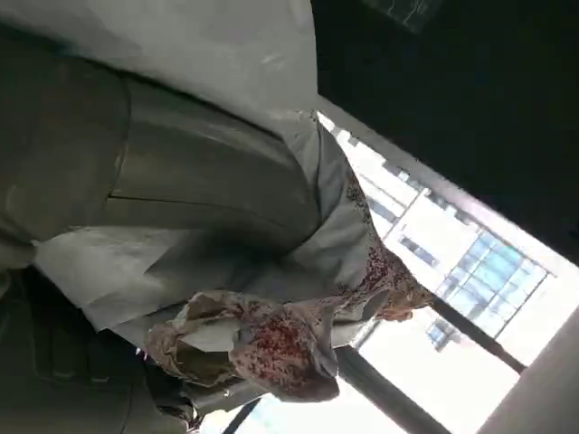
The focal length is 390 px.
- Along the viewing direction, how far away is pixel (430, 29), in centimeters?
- 20 cm
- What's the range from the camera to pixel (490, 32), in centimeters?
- 19 cm
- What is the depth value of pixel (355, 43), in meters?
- 0.21 m
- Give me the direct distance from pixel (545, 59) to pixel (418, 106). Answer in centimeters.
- 6 cm
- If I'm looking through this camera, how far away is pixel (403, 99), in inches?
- 8 in
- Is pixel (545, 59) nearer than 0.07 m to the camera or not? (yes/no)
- No
